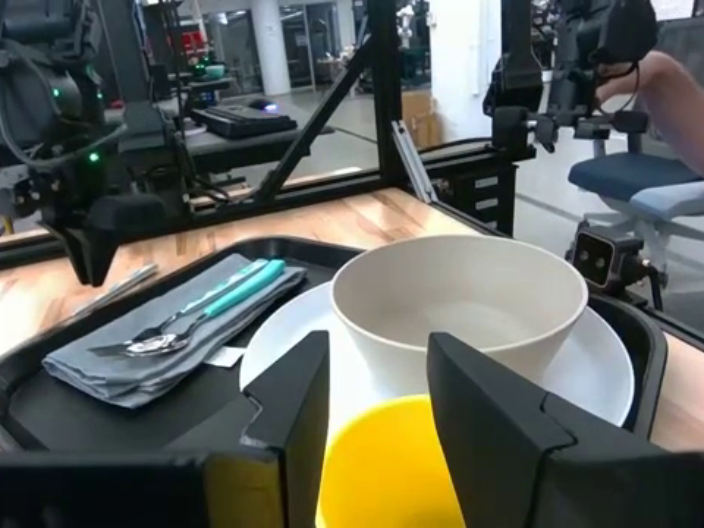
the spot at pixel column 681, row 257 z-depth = 216.8 centimetres.
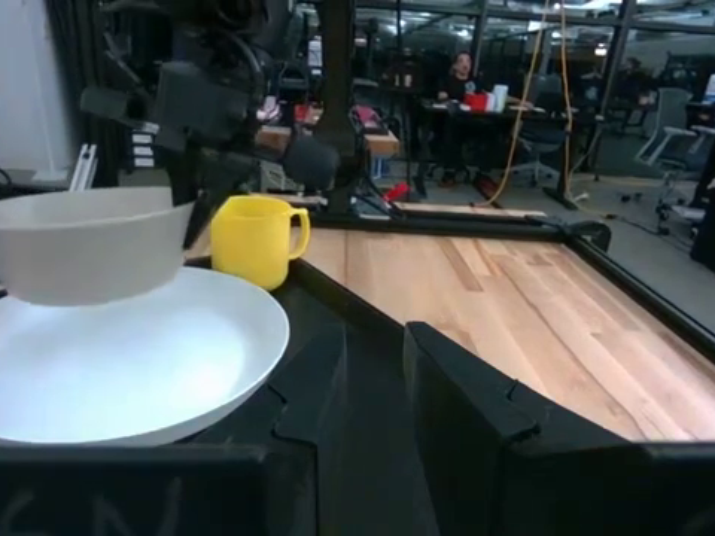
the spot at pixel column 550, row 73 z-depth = 410.3 centimetres.
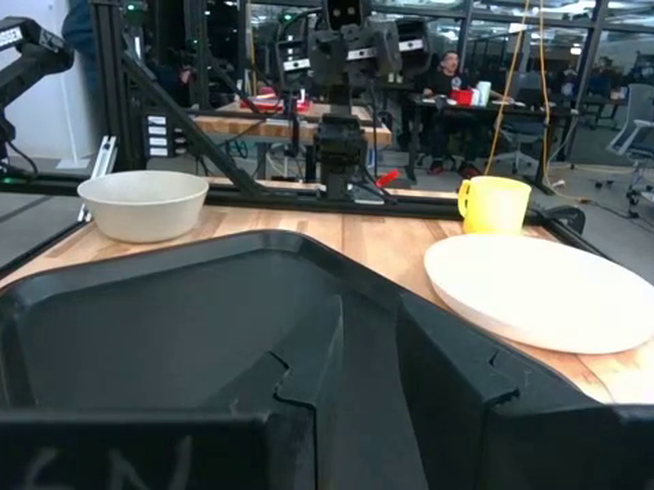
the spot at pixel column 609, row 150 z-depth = 433.4 centimetres.
